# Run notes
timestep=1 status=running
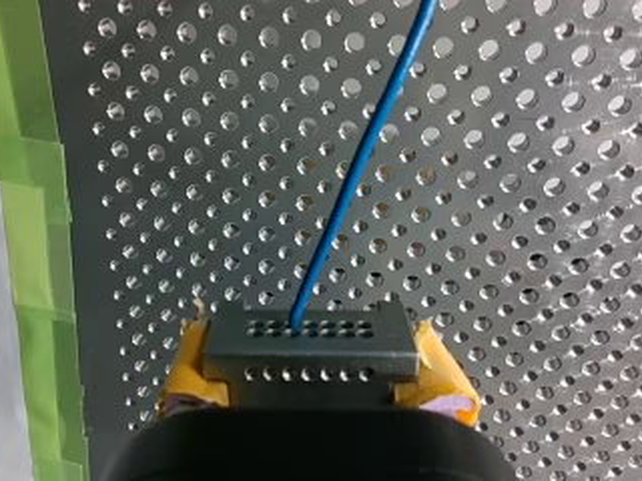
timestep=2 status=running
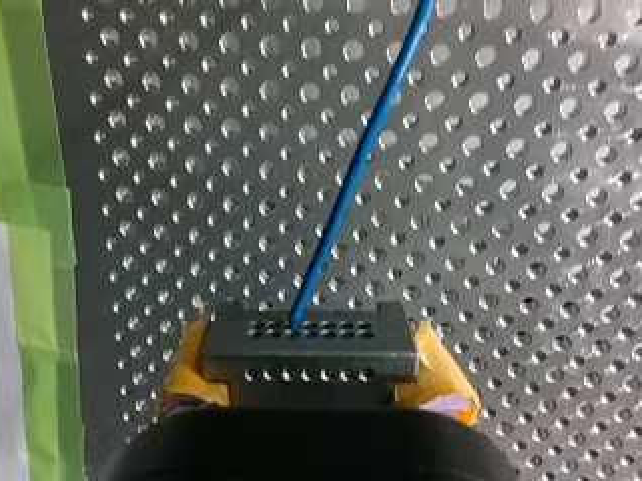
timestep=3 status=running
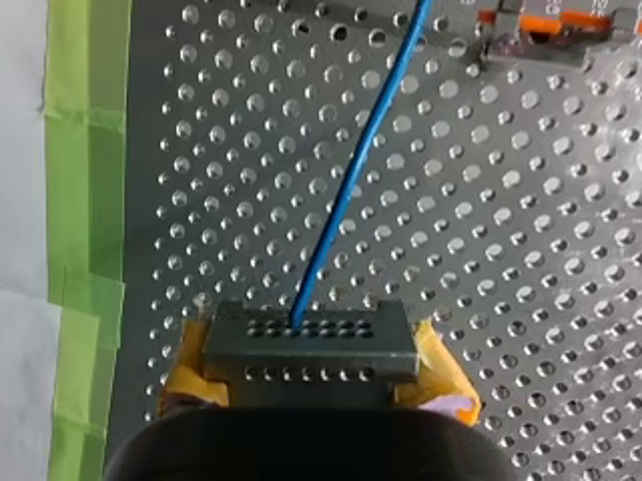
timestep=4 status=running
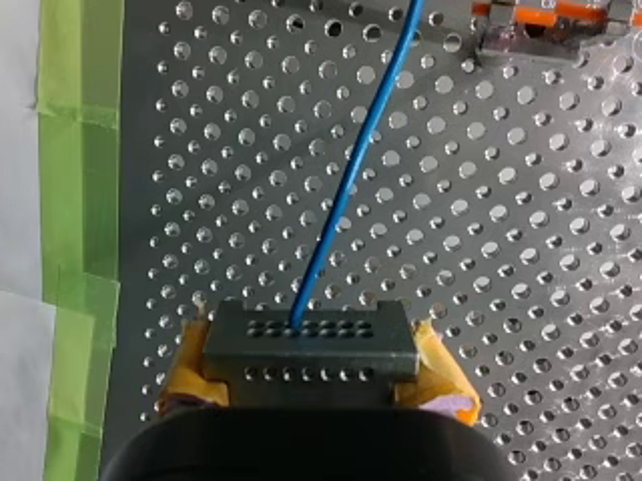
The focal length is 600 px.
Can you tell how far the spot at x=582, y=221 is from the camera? 31.8 cm
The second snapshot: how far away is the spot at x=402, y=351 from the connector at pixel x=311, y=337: 1.8 cm
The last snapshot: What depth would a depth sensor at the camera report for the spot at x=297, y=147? 32.9 cm
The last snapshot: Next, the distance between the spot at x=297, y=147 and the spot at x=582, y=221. 15.4 cm
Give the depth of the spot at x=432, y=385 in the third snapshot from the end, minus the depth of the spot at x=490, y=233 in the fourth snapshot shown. -20.7 cm
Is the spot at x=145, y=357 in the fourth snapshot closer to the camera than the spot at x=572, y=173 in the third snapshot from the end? No
